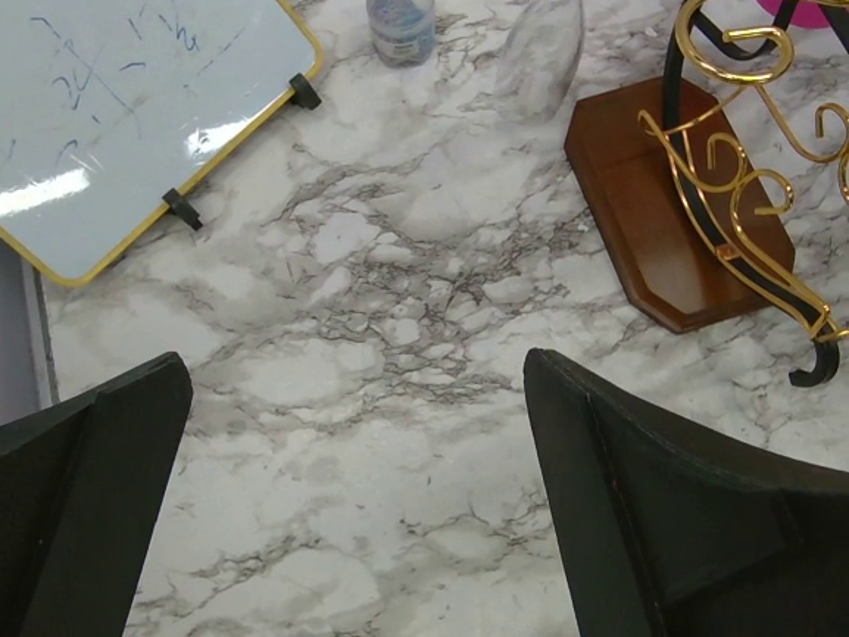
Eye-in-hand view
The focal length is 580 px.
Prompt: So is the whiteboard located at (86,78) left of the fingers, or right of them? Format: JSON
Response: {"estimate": "left"}

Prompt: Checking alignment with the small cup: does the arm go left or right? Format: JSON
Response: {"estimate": "right"}

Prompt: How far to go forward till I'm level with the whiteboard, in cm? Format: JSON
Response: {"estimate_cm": 33.6}

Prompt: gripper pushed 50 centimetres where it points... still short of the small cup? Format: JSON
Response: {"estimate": false}

